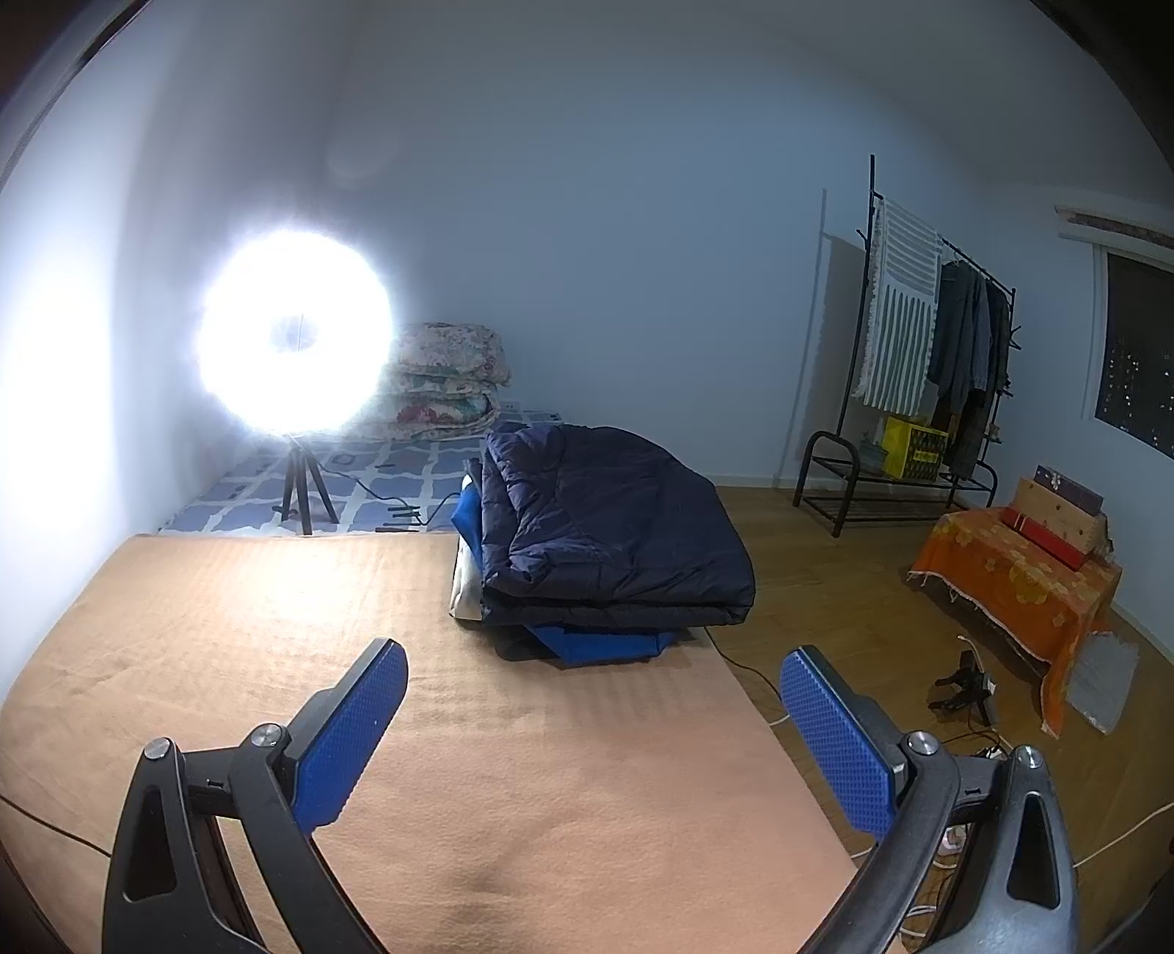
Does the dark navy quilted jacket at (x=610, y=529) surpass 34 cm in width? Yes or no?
No
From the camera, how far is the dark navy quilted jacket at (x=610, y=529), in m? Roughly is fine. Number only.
0.45
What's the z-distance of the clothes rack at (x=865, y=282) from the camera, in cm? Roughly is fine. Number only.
148
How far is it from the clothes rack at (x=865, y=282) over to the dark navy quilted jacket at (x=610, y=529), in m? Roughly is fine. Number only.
1.80
